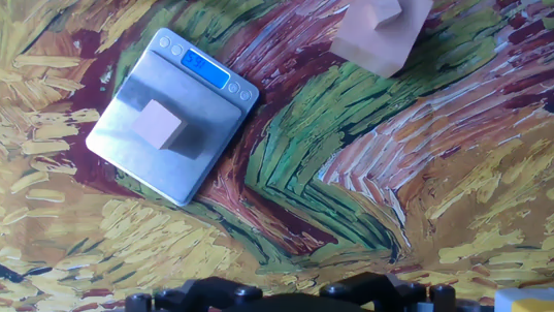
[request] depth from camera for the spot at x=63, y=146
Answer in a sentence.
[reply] Its depth is about 16.9 inches.
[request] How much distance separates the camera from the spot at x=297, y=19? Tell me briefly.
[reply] About 16.6 inches from the camera.
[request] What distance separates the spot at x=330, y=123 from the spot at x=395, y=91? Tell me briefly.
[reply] About 2.6 inches, straight-line.
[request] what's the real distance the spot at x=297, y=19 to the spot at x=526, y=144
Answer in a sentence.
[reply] That's roughly 9.3 inches.
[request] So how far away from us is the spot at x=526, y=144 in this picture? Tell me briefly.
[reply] 16.3 inches from the camera.
